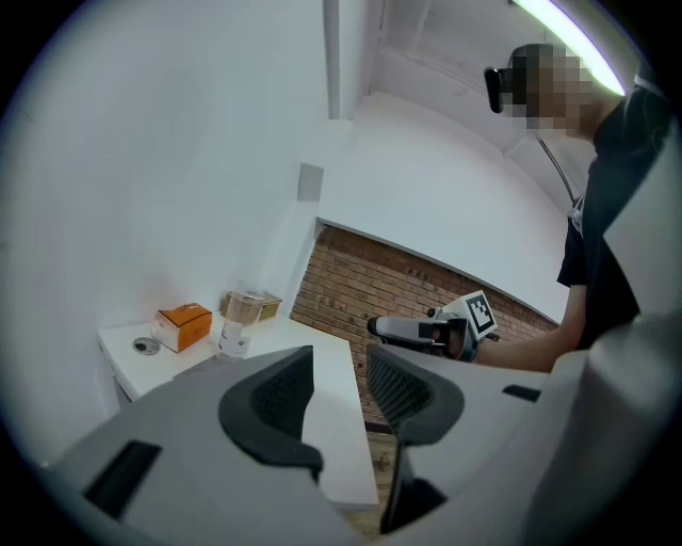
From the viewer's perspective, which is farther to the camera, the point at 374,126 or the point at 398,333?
the point at 374,126

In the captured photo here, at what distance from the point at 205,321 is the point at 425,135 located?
1.90m

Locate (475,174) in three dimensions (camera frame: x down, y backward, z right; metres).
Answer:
(-0.869, -1.043, 1.199)

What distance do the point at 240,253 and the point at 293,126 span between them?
64.6 centimetres

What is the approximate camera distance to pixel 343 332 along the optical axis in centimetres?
106.8

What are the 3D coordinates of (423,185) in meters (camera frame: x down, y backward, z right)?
(-0.639, -1.016, 0.608)

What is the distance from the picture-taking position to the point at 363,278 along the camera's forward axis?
110.5 cm

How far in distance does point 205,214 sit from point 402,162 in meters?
1.27

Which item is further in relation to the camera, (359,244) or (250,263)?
(359,244)

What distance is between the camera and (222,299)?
58.1 centimetres

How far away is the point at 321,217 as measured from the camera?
988 mm

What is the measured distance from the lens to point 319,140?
84.0 cm

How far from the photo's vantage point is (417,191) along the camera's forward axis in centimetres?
101.0

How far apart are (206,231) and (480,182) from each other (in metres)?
1.88

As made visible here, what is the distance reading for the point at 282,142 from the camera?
585 millimetres

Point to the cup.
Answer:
(241,320)

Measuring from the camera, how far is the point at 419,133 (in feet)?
3.51

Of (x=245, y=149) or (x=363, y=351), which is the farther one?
(x=363, y=351)
